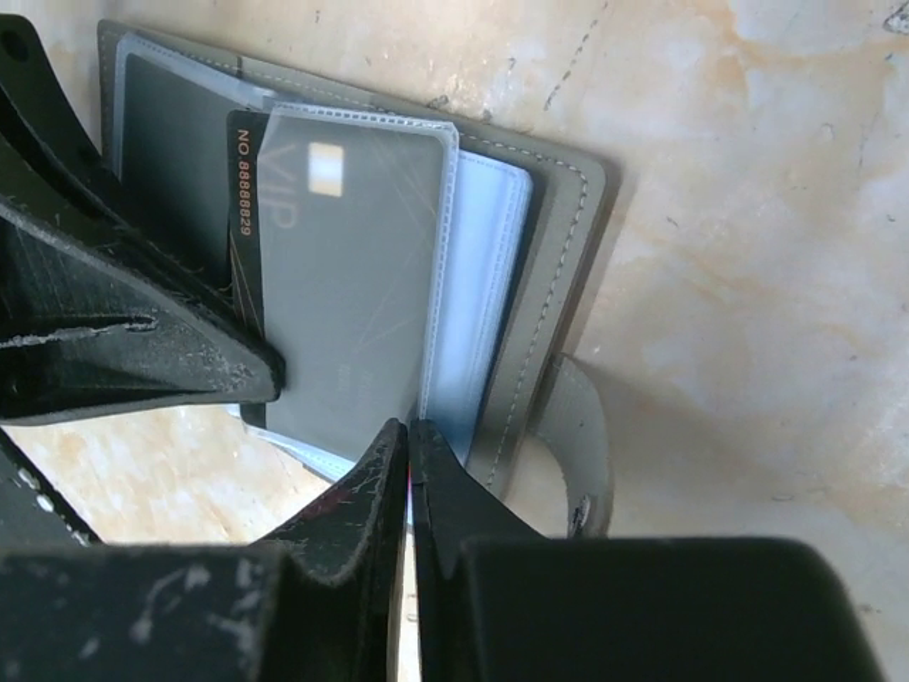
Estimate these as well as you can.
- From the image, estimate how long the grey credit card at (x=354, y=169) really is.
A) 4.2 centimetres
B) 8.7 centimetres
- B
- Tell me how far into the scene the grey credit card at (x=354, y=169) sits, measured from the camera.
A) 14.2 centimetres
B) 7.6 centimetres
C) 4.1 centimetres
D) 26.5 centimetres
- A
